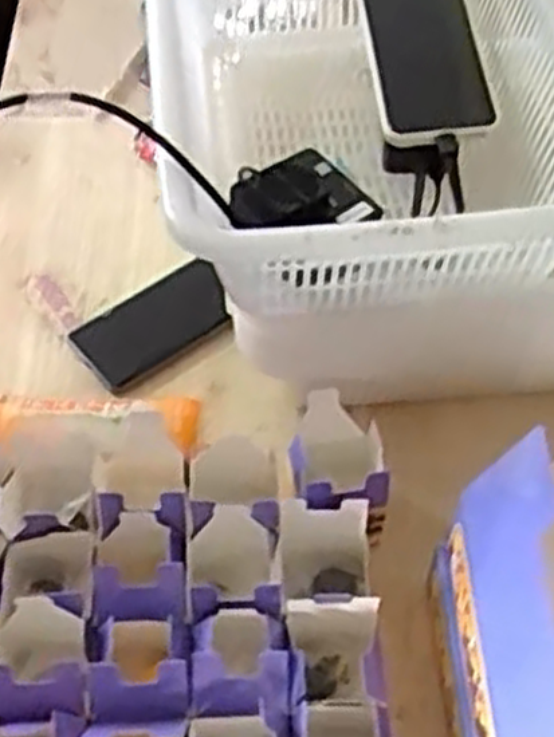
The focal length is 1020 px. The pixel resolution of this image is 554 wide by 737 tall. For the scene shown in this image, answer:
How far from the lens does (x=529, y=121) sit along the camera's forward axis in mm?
705

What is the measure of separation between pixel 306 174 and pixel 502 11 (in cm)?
22.0

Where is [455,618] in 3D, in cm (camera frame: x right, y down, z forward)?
(11.1, 15.6, 63.2)

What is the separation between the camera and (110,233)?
0.956 meters

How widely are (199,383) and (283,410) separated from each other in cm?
7.8

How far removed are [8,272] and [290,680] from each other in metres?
0.472

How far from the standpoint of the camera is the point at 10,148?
985 millimetres

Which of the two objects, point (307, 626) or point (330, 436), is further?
point (330, 436)

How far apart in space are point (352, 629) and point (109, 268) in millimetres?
414

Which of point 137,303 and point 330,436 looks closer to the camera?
point 330,436

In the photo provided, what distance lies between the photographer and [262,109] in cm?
79.4

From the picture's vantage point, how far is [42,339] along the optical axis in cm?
87.6

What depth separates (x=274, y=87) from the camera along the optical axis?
31.88 inches

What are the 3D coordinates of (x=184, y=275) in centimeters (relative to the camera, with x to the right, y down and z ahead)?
(-7.9, -8.0, 88.3)

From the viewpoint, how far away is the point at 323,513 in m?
0.675

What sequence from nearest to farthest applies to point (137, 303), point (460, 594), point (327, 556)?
point (460, 594) → point (327, 556) → point (137, 303)

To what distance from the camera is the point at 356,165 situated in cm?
74.6

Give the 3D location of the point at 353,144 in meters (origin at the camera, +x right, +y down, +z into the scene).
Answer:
(0.057, -0.165, 0.753)

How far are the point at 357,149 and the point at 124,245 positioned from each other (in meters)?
0.284

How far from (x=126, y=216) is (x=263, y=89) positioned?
225mm

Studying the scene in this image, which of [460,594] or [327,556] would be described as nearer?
[460,594]

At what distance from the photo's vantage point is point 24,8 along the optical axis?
1132mm

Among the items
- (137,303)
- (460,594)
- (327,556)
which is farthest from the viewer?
(137,303)
